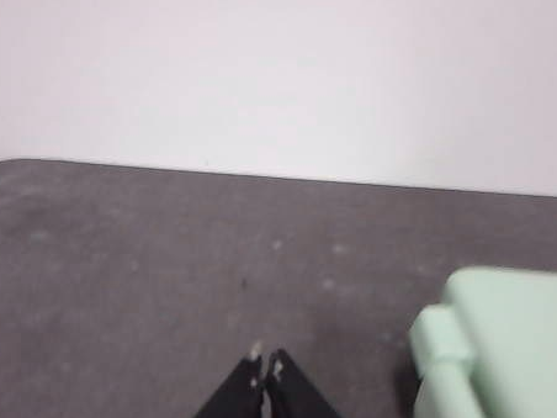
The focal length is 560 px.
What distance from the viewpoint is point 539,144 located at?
72.9 centimetres

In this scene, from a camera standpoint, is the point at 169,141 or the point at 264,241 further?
the point at 169,141

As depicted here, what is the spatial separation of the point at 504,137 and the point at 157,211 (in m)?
0.444

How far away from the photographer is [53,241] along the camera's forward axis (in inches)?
21.31

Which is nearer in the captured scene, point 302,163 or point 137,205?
point 137,205

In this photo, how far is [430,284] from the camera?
518 millimetres

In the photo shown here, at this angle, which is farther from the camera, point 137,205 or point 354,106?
point 354,106

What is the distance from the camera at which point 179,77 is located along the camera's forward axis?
2.262ft

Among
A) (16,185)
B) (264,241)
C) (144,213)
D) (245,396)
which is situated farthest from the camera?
(16,185)

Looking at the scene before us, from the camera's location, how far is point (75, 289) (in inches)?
18.47

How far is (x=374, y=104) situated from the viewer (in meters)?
0.704

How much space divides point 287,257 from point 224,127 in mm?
241

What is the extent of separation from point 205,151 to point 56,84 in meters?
0.197

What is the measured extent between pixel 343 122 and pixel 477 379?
46.7cm

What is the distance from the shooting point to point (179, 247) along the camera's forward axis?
1.799 feet

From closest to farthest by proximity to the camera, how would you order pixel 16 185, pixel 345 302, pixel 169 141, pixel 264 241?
pixel 345 302 → pixel 264 241 → pixel 16 185 → pixel 169 141

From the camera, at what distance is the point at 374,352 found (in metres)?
0.421

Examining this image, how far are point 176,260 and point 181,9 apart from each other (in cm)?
31.0

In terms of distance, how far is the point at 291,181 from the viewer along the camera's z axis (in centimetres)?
72.9

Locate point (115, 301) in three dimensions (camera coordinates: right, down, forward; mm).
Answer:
(-135, 76, 456)

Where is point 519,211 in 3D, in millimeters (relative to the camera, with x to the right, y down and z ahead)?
(293, 3, 692)

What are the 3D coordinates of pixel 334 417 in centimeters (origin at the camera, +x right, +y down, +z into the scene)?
(0.9, 3.3, 8.8)

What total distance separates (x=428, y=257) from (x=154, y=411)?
32.6 cm
